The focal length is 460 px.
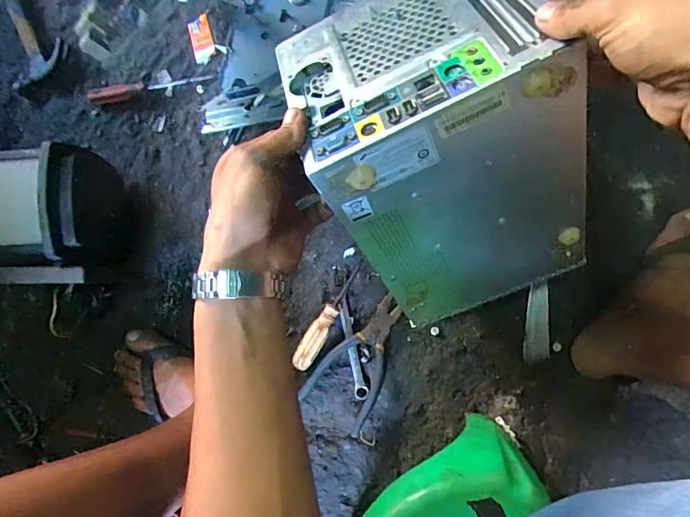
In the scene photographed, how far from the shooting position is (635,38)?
0.724ft

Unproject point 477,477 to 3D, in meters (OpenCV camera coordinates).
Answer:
(0.133, 0.221, 0.462)

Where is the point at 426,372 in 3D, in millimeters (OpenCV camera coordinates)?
(109, 152, 611)

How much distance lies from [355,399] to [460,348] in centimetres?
15.8

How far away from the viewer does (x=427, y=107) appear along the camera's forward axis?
30.3 centimetres

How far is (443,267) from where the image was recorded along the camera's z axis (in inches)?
17.47

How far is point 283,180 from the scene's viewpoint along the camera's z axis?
0.321 m

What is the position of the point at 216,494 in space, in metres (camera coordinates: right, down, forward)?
(-0.071, 0.131, 0.255)

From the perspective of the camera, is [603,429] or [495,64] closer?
[495,64]

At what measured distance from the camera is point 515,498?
442 mm

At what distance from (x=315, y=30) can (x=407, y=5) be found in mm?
84

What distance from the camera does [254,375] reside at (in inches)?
11.14

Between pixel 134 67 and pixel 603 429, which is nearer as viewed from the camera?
pixel 603 429

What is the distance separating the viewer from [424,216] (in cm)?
38.4

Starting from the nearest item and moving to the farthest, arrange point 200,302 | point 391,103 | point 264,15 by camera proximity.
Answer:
point 200,302 < point 391,103 < point 264,15

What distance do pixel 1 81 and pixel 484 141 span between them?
747mm

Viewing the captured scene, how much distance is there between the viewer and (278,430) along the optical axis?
27.4 centimetres

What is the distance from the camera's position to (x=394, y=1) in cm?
37.8

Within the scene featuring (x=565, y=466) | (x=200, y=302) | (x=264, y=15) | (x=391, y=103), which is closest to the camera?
(x=200, y=302)

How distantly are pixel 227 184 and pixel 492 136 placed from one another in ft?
0.617

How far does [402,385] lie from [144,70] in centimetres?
60.1

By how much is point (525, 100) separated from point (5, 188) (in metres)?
0.869

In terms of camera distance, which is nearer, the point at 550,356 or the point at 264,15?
the point at 550,356
